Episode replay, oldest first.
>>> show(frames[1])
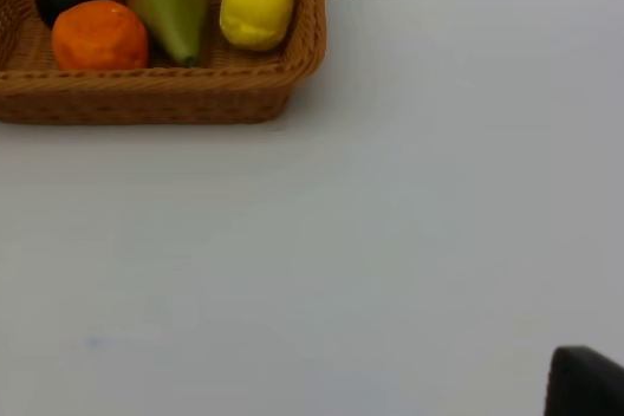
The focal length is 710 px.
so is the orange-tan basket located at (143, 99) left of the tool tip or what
Yes.

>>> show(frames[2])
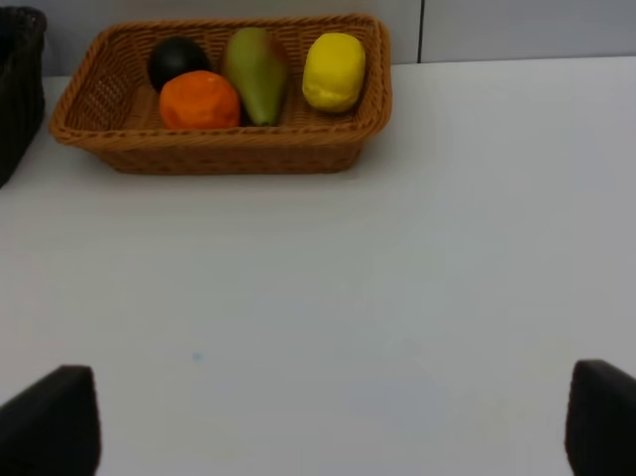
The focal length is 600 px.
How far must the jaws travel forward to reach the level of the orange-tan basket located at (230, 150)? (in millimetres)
406 millimeters.

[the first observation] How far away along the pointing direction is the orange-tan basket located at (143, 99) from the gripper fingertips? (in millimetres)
410 millimeters.

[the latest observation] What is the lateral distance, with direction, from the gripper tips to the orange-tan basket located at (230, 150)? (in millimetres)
Left by 77 millimeters.

